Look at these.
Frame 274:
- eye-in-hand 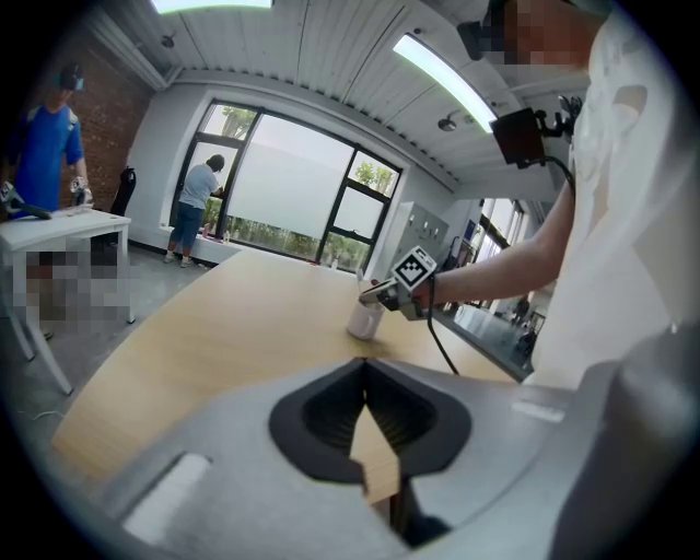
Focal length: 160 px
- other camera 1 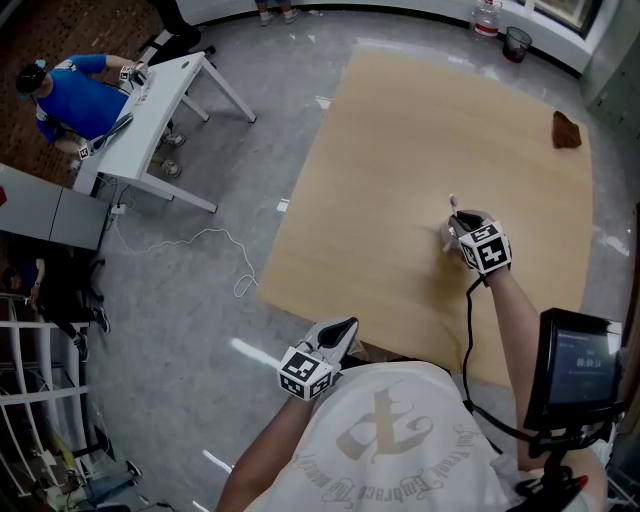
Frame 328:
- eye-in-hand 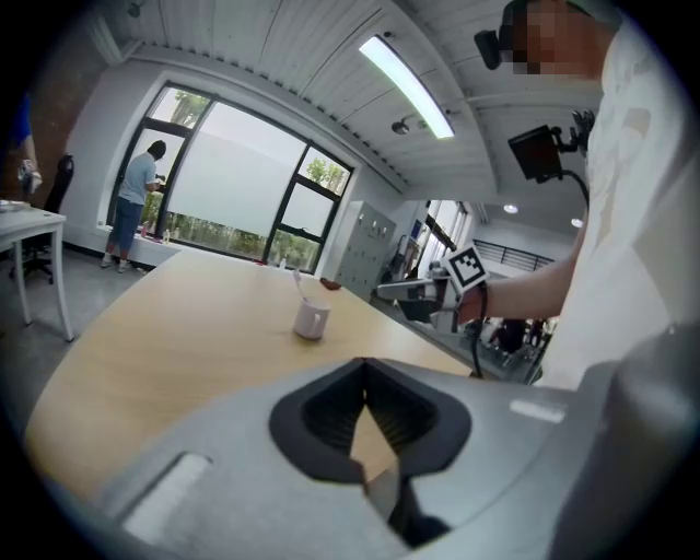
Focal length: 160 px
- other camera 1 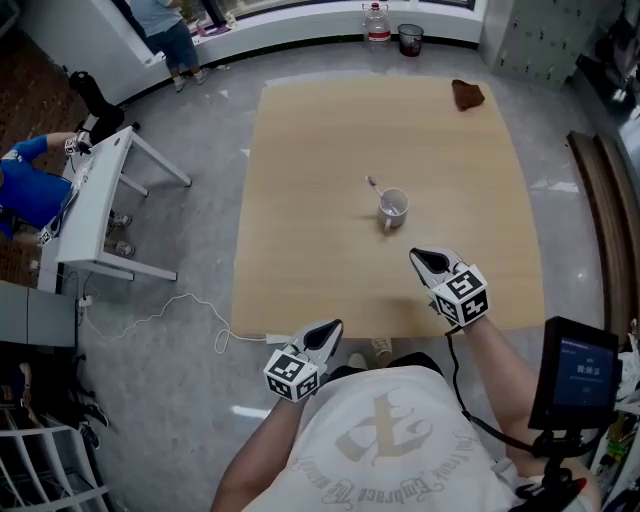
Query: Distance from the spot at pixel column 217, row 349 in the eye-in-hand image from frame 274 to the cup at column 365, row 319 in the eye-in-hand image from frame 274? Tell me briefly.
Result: About 0.32 meters apart.
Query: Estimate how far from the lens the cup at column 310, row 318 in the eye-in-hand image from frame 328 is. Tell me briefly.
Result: It's 0.38 meters away.
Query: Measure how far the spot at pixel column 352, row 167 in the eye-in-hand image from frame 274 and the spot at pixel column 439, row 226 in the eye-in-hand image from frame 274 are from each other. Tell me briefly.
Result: I'd say 1.73 meters.
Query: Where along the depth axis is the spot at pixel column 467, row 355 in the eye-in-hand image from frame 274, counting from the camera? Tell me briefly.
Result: Roughly 0.50 meters from the viewpoint.
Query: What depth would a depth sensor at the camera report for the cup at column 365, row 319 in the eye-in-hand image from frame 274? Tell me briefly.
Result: It's 0.40 meters away.
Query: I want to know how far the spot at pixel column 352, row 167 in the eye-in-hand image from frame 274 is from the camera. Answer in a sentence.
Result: The spot at pixel column 352, row 167 in the eye-in-hand image from frame 274 sits about 2.43 meters away.
